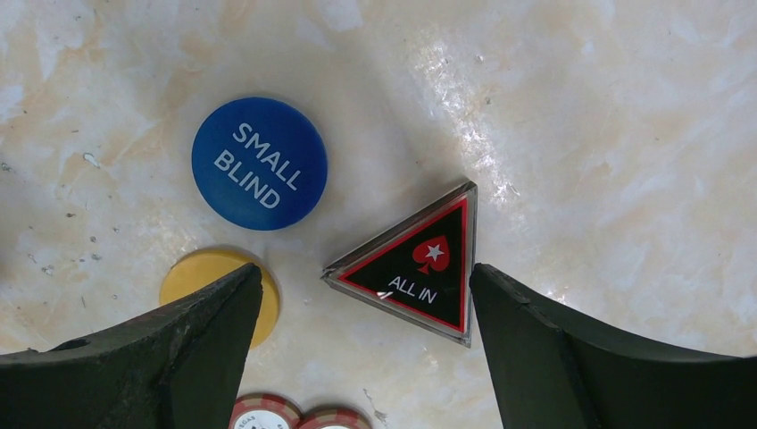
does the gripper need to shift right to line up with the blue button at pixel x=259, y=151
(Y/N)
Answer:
N
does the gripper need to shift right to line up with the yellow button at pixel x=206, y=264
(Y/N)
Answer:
N
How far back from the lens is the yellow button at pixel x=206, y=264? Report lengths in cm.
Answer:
about 15.1 centimeters
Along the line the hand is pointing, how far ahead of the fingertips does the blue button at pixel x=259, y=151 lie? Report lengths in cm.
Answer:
about 2.7 centimeters
